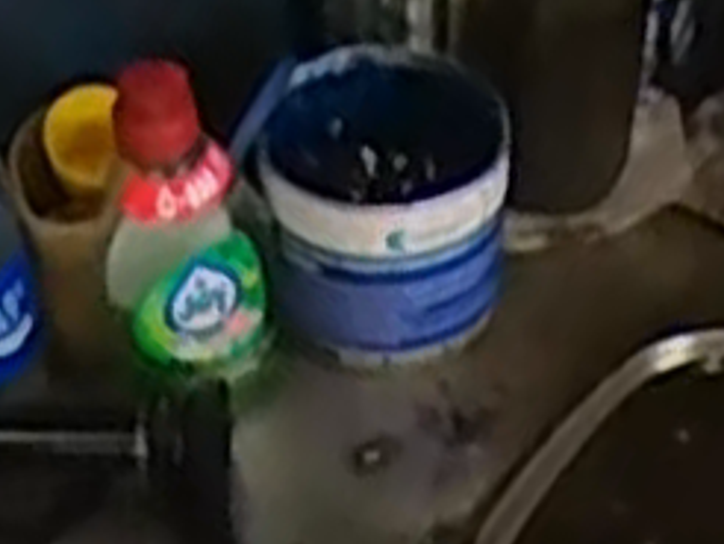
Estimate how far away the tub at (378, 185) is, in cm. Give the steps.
Edges: (372, 45), (372, 364)
True size ~ 13.4 cm
Size in pixels = 364 - 45 = 319 px
Focal length ~ 1910 px
Distance = focal length * true size / size in pixels = 1910 * 13.4 / 319 = 80.2 cm
